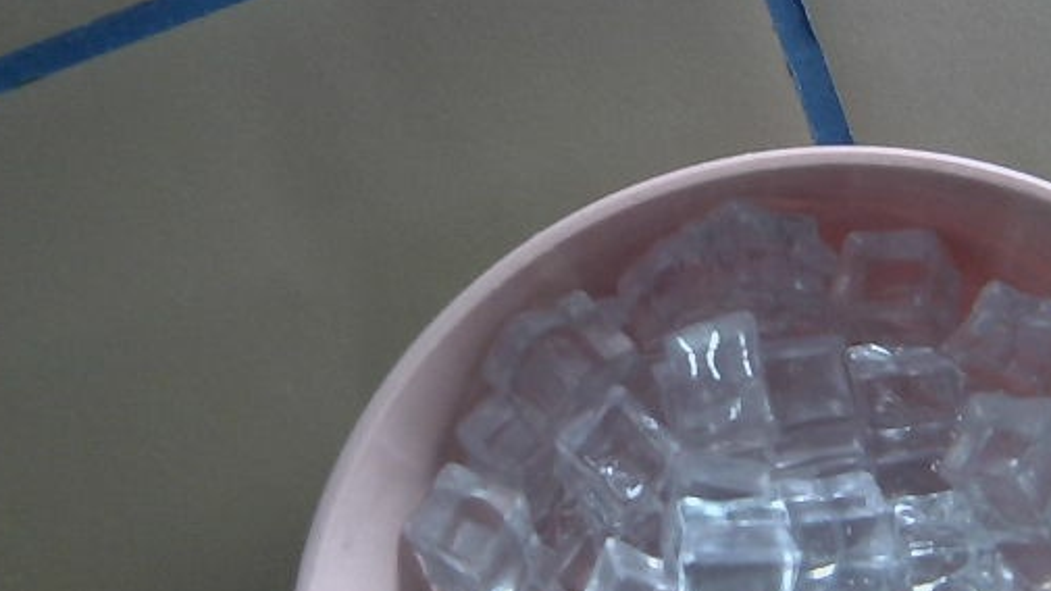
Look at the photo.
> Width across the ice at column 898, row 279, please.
roughly 2.9cm
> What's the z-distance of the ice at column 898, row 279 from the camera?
roughly 21.9cm
